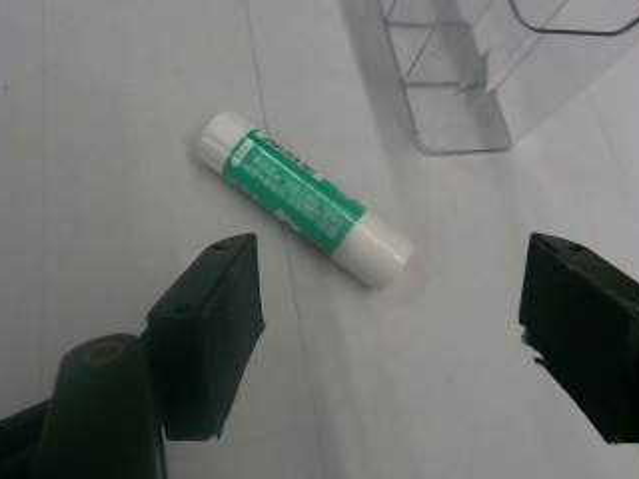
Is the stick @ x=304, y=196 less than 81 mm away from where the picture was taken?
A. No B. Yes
A
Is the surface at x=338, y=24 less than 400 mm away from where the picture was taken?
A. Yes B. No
A
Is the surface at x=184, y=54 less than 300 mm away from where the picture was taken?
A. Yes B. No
A
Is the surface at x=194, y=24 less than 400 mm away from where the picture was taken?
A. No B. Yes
B
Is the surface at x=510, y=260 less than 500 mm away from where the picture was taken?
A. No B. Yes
B
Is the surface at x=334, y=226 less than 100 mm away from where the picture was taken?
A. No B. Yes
A
